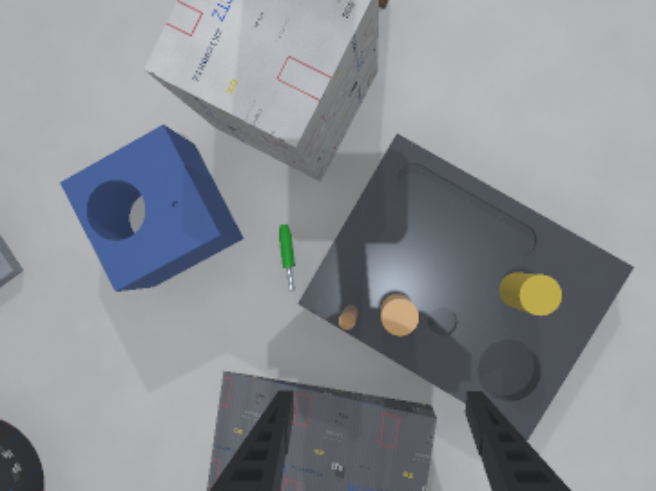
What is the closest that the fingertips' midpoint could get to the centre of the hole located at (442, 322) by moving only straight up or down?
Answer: 1.7in
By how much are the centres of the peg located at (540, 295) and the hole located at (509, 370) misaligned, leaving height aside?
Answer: 2.2in
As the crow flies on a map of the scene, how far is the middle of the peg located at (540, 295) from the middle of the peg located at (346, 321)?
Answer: 4.5in
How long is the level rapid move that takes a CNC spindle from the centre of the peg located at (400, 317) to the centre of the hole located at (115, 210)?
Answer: 7.8in
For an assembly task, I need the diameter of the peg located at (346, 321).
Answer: 0.4in
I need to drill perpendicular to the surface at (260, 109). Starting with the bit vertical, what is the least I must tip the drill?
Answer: 0°
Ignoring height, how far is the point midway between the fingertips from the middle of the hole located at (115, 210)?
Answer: 7.5in
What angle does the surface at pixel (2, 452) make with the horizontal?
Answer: 88°
